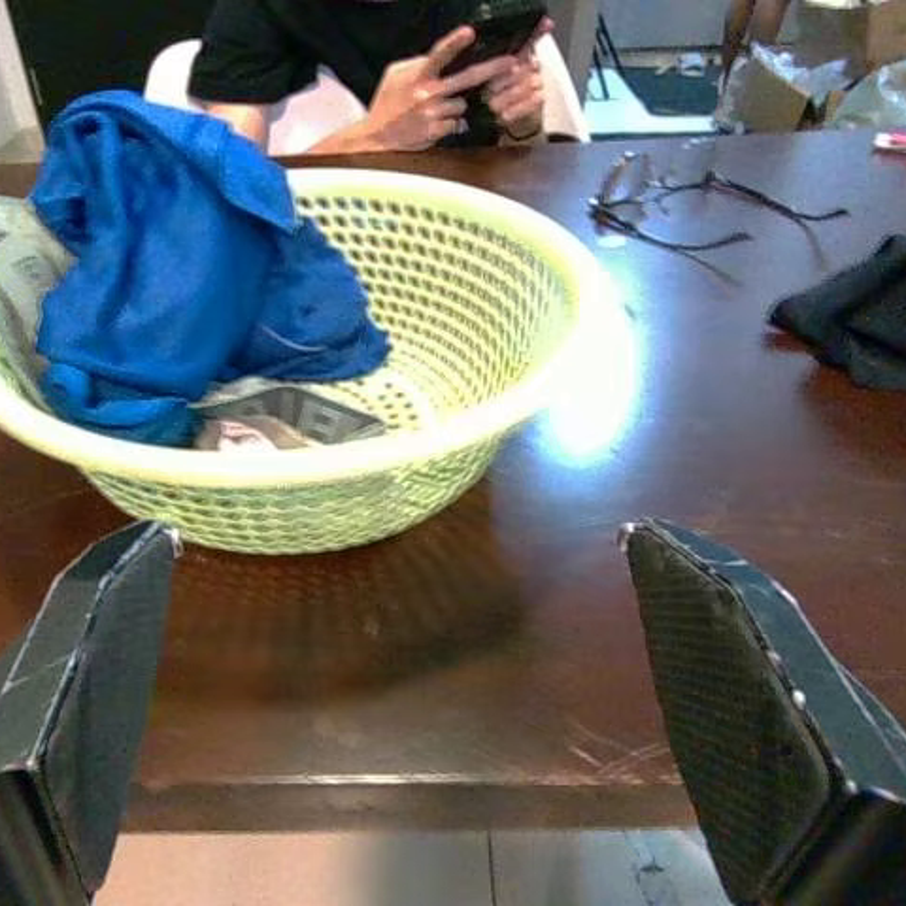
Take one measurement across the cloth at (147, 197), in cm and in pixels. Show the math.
True size ≈ 16.6 cm
Opposite edges: (105, 92), (221, 379)
Apparent size = √((221 - 105)² + (379 - 92)²) = 310 px
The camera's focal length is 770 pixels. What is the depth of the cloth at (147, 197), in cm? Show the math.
Depth = focal length · true size / apparent size = 770 · 16.6 / 310 = 41.2 cm
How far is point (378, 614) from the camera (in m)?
0.31
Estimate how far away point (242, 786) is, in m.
0.26
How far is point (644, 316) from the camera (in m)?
0.49
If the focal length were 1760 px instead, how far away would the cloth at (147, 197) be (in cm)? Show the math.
Depth = focal length · true size / apparent size = 1760 · 16.6 / 310 = 94.2 cm
